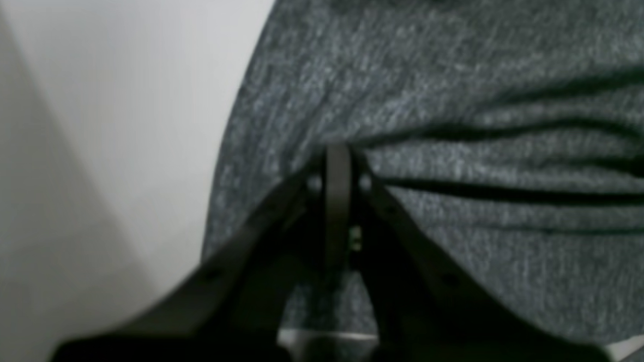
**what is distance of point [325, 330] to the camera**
0.106 meters

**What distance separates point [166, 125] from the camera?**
0.105 meters

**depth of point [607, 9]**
0.115 meters

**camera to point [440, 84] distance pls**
0.106 meters

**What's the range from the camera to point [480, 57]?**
0.110 meters

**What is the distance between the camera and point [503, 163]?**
0.111 meters

